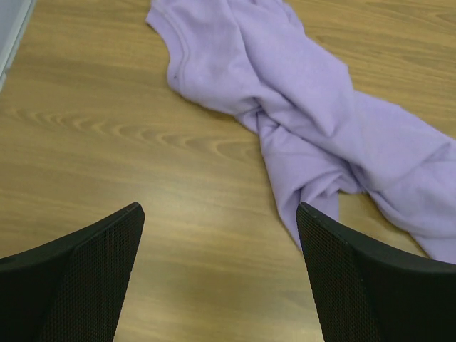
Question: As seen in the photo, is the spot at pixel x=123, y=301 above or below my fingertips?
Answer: below

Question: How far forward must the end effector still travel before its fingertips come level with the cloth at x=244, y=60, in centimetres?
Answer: 20.6 centimeters

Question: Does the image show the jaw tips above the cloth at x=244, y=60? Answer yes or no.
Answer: no

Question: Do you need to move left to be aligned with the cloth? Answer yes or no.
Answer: no

